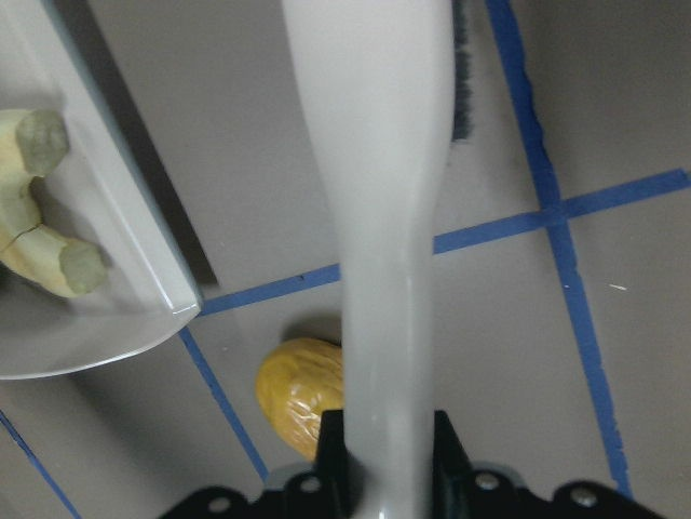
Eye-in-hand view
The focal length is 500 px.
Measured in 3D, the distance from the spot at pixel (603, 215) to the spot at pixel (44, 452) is 19.0 inches.
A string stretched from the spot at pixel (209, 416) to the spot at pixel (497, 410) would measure 7.9 inches.
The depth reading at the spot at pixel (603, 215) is 9.0 inches.
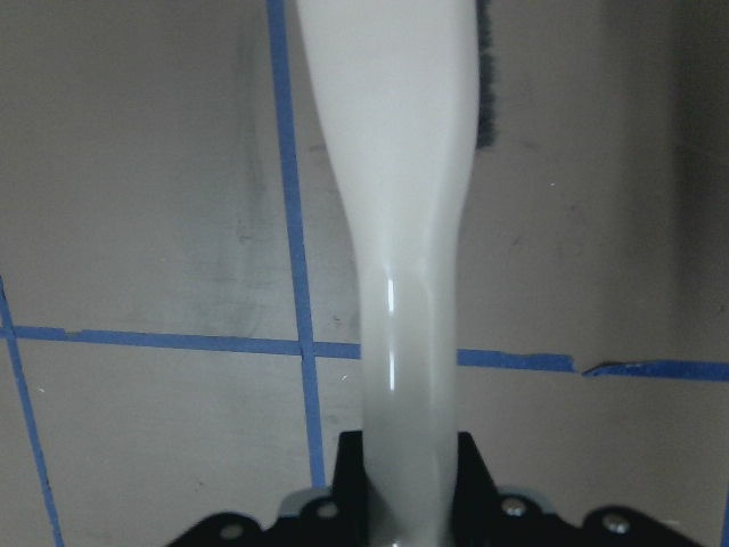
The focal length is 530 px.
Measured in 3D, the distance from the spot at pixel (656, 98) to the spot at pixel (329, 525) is 9.1 inches.
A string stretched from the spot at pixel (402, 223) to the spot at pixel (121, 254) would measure 11.3 inches.
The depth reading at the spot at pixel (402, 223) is 4.6 inches.
